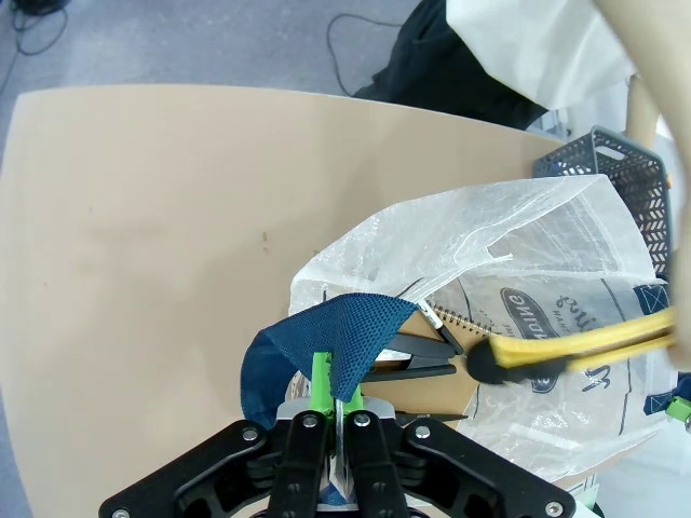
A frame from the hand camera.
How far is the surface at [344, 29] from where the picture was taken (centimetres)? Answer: ~129.8 centimetres
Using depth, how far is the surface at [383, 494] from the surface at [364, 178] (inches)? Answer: ~15.0 inches
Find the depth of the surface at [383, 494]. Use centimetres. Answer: ~7.9 centimetres
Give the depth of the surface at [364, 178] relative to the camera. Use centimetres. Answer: ~43.0 centimetres
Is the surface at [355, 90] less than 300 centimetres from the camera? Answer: yes
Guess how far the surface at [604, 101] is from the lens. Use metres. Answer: ~1.030 metres
